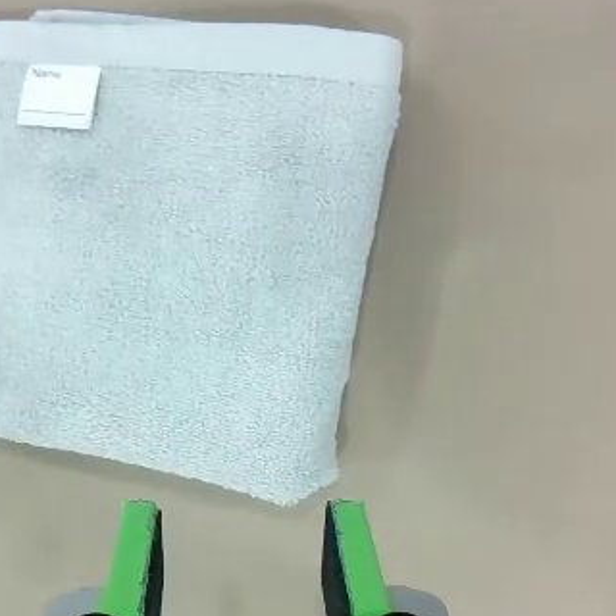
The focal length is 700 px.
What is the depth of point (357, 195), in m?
0.247
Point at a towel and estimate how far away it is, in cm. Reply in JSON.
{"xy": [141, 291], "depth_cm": 27.1}
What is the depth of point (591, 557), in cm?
28.8
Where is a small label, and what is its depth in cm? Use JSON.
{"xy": [60, 93], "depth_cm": 25.8}
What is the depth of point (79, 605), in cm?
11.3
